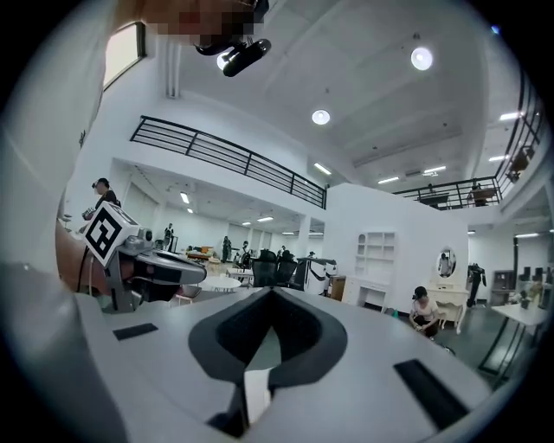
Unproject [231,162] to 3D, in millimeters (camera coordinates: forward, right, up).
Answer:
(3015, -1081, 1538)

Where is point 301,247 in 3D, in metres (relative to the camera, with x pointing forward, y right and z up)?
(3.733, 0.790, -0.695)

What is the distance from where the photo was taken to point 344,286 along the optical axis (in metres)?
2.715

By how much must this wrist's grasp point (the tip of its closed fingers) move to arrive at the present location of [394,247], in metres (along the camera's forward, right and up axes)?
(2.171, 2.669, -0.475)

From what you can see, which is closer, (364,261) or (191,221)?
(364,261)

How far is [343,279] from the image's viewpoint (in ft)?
9.977

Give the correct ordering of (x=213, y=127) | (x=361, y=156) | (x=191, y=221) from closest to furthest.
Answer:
1. (x=213, y=127)
2. (x=361, y=156)
3. (x=191, y=221)

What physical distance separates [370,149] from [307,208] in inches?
169.96

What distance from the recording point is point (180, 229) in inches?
236.12

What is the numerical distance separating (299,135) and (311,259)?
4.143 meters

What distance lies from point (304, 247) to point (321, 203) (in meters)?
1.851

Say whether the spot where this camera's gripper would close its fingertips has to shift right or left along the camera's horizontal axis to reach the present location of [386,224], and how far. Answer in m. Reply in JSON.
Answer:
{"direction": "right", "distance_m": 2.698}

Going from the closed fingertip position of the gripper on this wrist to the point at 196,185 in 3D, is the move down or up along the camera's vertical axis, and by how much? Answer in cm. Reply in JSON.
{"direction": "up", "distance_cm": 110.2}

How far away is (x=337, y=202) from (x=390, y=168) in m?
4.353

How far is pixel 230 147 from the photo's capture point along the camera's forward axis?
302.0 centimetres

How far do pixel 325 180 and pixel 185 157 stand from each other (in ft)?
21.734

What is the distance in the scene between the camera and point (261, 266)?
1858 mm

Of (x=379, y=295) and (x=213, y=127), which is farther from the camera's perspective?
(x=213, y=127)

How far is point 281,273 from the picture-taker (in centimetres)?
244.3

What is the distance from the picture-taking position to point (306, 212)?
3.926 metres

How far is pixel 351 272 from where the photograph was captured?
3.060 meters

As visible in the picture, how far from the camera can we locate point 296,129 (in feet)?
13.126

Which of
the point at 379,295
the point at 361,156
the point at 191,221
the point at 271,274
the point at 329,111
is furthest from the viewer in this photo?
the point at 191,221

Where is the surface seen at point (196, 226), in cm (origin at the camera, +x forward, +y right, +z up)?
(643.3, -424.1, -15.8)

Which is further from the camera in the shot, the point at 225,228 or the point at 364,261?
the point at 225,228

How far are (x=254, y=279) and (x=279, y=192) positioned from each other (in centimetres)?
238.5

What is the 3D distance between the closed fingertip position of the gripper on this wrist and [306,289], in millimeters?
3166
